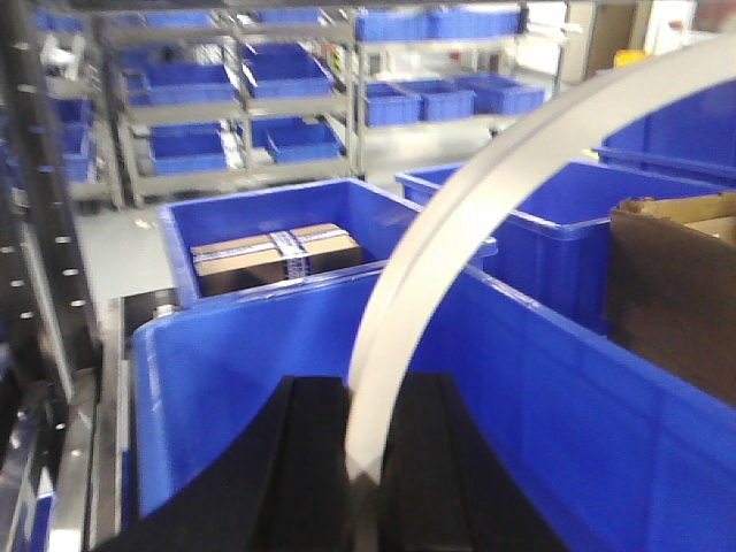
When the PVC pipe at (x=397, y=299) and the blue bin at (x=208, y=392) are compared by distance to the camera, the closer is the PVC pipe.
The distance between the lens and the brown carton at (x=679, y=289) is twenty-four inches.
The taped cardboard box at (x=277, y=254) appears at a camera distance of thirty-six inches.
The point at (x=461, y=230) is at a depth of four inches.
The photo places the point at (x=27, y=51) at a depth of twenty-five inches.
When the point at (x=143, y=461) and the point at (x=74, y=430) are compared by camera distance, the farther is the point at (x=74, y=430).
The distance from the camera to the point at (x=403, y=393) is four inches.
